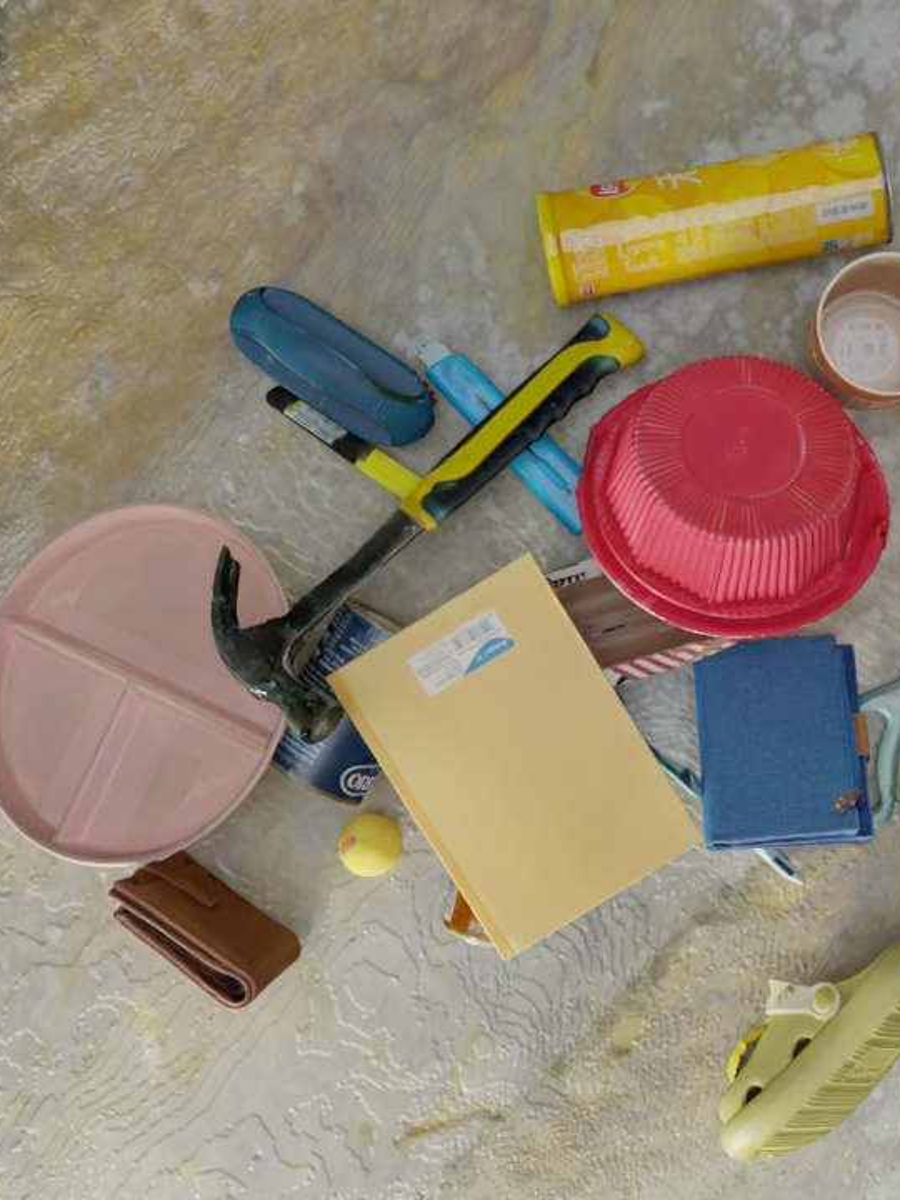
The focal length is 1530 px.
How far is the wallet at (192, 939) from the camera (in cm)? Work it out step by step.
Edge pixels: (131, 873), (274, 980)
True size parallel to the image plane ≈ 10.9 cm
Size in the image = √((274 - 131)² + (980 - 873)²) = 179 px
Distance = focal length × true size / size in the image = 1530 × 10.9 / 179 = 93.2 cm
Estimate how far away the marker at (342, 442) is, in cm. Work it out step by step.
Edge pixels: (269, 389), (412, 490)
True size parallel to the image plane ≈ 11.2 cm
Size in the image = √((412 - 269)² + (490 - 389)²) = 175 px
Distance = focal length × true size / size in the image = 1530 × 11.2 / 175 = 97.9 cm
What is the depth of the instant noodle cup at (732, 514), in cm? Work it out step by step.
Edge pixels: (576, 500), (889, 502)
True size parallel to the image plane ≈ 18.6 cm
Size in the image = √((889 - 576)² + (502 - 500)²) = 313 px
Distance = focal length × true size / size in the image = 1530 × 18.6 / 313 = 90.9 cm
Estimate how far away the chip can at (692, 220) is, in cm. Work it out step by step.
Edge pixels: (543, 251), (888, 188)
True size parallel to the image plane ≈ 21.6 cm
Size in the image = √((888 - 543)² + (251 - 188)²) = 351 px
Distance = focal length × true size / size in the image = 1530 × 21.6 / 351 = 94.2 cm
